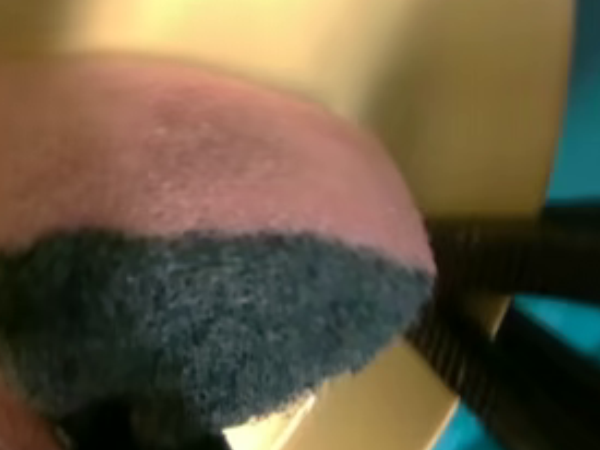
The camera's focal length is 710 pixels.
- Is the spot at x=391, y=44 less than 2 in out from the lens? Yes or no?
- No.
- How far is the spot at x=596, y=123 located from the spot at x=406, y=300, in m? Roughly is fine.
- Looks like 0.08 m.
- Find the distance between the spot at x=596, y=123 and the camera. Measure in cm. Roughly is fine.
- About 15 cm from the camera.
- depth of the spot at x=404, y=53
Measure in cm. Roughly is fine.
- The depth is 11 cm.
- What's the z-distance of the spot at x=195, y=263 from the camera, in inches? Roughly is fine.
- It's roughly 3 in from the lens.
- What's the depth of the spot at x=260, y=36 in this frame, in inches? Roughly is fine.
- The spot at x=260, y=36 sits about 4 in away.
